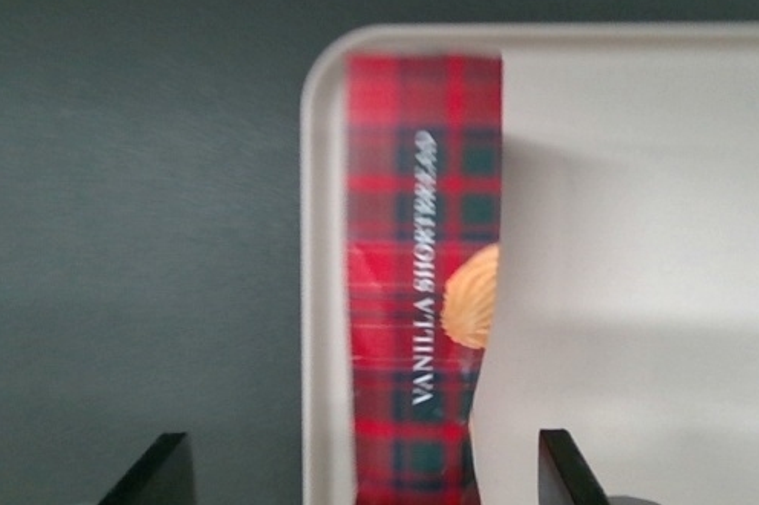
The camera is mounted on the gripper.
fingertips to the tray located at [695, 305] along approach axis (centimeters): 8.8
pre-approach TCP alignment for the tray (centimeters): right 13.5; up 1.3
